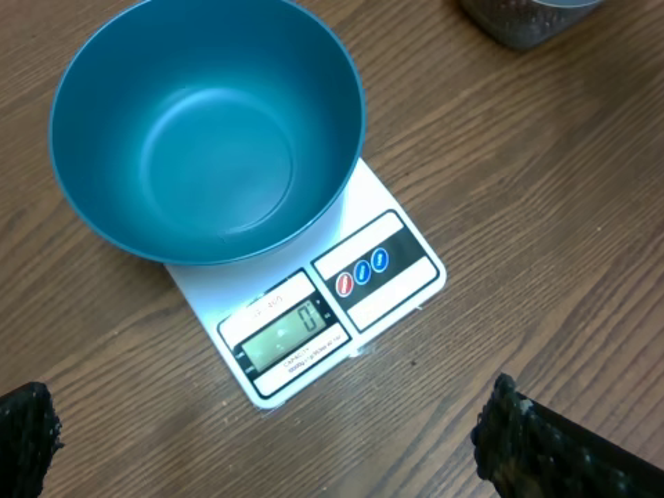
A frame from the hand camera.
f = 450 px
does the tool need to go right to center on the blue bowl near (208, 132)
No

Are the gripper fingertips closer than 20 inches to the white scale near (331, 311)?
Yes

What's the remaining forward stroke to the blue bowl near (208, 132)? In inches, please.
About 9.4 inches

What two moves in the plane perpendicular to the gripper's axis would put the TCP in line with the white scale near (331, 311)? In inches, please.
Right: 1.4 inches and down: 3.6 inches

